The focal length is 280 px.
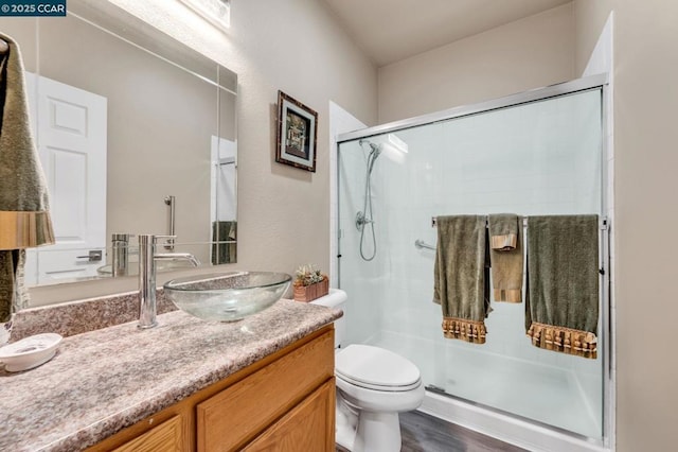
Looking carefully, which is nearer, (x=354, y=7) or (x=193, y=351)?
(x=193, y=351)

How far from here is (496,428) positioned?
151 centimetres

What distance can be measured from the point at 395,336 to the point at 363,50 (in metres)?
2.49

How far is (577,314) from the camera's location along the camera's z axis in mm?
1312

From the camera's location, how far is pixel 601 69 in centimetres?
138

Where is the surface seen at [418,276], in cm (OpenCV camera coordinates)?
(64, 40, 220)

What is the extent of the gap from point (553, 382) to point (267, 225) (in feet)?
6.69

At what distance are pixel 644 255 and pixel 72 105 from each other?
1959mm

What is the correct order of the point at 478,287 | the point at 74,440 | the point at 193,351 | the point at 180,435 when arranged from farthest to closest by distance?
1. the point at 478,287
2. the point at 193,351
3. the point at 180,435
4. the point at 74,440

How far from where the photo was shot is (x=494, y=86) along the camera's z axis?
2234mm

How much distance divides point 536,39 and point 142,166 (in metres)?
2.72

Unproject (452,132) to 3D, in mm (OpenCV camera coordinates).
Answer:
(761, -627, 1847)

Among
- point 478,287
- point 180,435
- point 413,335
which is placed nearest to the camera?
point 180,435

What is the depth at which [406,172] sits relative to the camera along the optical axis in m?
2.16

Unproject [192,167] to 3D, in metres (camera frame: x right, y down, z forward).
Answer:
(-0.61, -0.24, 1.15)

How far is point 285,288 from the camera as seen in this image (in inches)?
37.1

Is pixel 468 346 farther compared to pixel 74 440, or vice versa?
pixel 468 346

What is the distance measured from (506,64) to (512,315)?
76.0 inches

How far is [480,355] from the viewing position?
197 centimetres

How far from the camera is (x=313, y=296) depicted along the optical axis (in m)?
1.60

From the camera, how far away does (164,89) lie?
1064 mm

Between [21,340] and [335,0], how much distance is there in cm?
236
